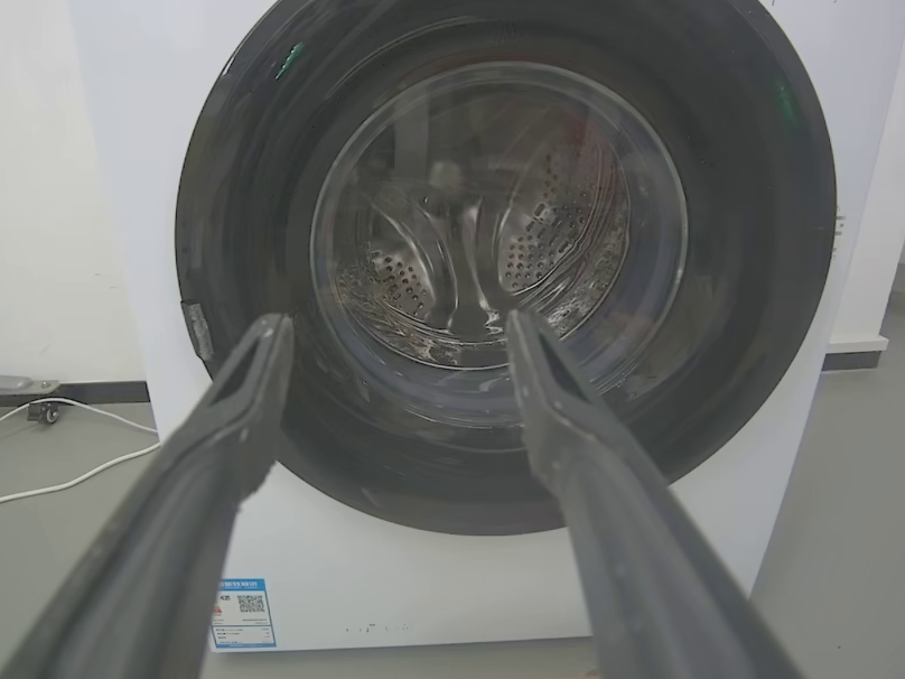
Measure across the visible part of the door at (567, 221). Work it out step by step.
True size ≈ 47.8 cm
Edges: (176, 221), (833, 221)
Size in pixels = 833 − 176 = 657 px
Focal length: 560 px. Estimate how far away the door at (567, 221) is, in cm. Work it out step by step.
Distance from the camera = focal length × true size ÷ size in pixels = 560 × 47.8 ÷ 657 = 40.7 cm
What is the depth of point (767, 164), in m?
0.385
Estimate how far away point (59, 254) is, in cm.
103.4
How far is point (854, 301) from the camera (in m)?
1.123
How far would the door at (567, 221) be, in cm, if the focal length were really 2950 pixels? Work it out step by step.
Distance from the camera = focal length × true size ÷ size in pixels = 2950 × 47.8 ÷ 657 = 214.6 cm
